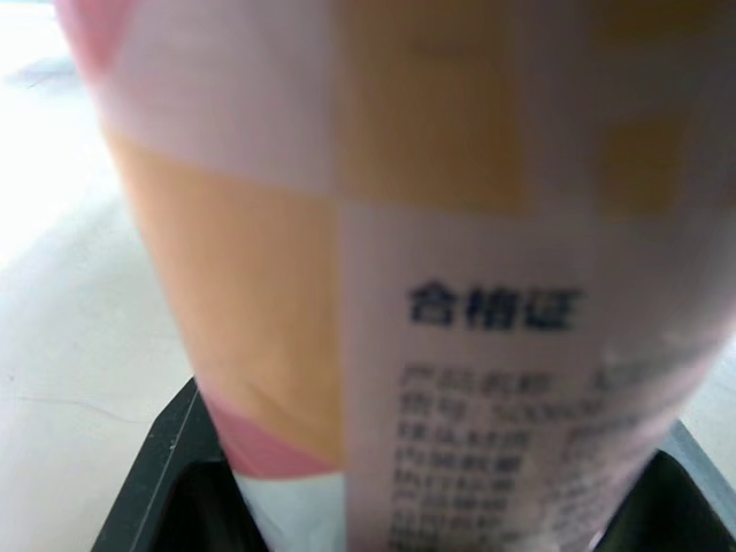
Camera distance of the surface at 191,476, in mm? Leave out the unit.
63
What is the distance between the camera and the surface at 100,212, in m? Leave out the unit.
0.181
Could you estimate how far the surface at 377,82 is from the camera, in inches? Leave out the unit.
1.8
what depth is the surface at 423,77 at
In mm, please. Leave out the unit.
45
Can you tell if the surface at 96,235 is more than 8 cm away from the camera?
yes
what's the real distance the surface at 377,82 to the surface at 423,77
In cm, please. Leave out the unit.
0.5
